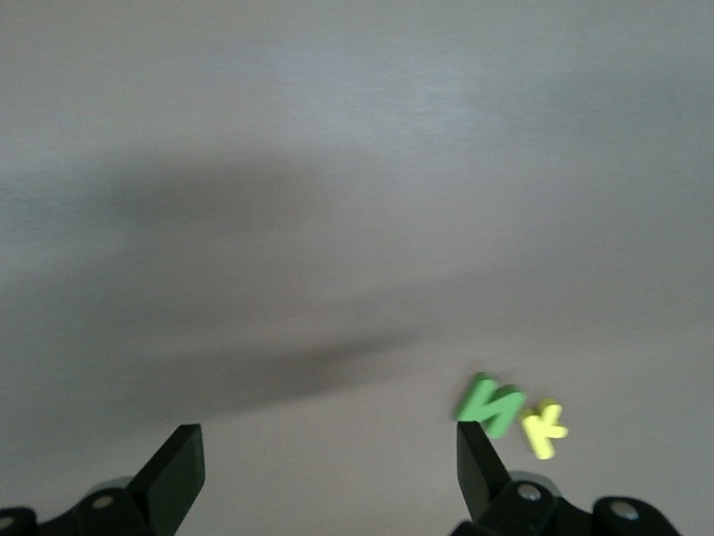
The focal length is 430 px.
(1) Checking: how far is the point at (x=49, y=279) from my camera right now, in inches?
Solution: 7.1
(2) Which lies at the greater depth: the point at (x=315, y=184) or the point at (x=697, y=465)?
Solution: point at (x=697, y=465)
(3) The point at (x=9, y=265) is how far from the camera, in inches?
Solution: 6.9
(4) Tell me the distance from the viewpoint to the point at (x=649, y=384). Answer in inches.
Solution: 9.5
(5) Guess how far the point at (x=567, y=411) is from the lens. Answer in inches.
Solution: 9.4
